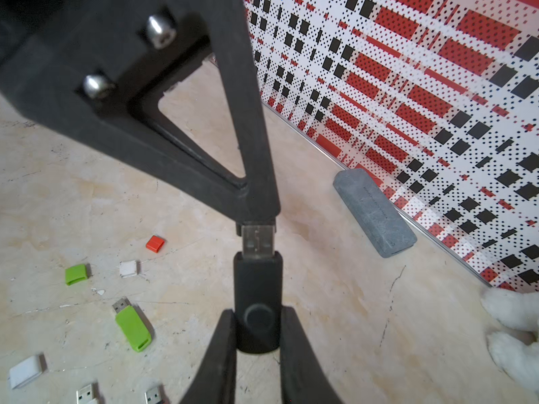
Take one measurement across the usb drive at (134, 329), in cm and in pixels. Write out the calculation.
Physical size: about 5.7 cm
Edge pixels: (117, 301), (145, 347)
Size in pixels = sqrt((145 - 117)^2 + (347 - 301)^2) = 54 px
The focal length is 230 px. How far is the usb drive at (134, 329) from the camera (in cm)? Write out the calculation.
Distance = focal length * physical size / size in pixels = 230 * 5.7 / 54 = 24.3 cm
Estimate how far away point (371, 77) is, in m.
0.437
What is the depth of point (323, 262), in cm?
34.5
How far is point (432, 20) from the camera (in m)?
0.344
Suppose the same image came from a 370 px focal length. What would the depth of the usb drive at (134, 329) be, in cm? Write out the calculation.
Distance = focal length * physical size / size in pixels = 370 * 5.7 / 54 = 39.1 cm
